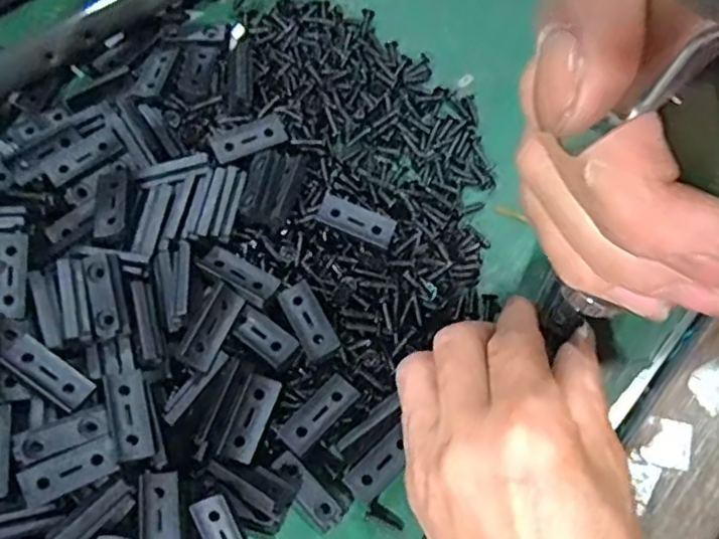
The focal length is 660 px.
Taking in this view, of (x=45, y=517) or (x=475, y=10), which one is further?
(x=475, y=10)

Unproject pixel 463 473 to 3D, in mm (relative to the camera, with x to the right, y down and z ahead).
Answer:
(33, 64, 208)

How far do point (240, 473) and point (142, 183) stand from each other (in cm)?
13.5

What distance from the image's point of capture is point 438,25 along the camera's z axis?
35.9 cm

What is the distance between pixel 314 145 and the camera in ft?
1.057

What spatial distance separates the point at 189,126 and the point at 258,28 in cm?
7.1

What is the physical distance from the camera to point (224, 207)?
29.0cm

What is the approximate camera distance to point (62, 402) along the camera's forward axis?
0.839 feet

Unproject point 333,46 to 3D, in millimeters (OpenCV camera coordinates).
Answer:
(-14, -118, 348)

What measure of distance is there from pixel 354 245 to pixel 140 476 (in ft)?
0.425

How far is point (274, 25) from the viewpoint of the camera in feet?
1.163

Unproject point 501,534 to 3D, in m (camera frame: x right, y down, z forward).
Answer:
(0.044, 0.082, 0.203)

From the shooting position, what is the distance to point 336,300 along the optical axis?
285 mm

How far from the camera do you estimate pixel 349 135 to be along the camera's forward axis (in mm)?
327

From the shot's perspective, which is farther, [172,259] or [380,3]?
[380,3]

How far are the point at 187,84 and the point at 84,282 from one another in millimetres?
121

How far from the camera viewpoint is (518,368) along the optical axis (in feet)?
0.731

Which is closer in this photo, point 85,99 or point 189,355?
point 189,355

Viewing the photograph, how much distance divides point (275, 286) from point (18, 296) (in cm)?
10.5

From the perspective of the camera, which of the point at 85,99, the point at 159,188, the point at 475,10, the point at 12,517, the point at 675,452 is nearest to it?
the point at 12,517

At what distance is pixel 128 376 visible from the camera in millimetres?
263

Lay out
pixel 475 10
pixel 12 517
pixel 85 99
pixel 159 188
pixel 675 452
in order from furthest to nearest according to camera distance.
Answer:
pixel 475 10 → pixel 85 99 → pixel 159 188 → pixel 675 452 → pixel 12 517

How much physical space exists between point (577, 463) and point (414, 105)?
0.200 m
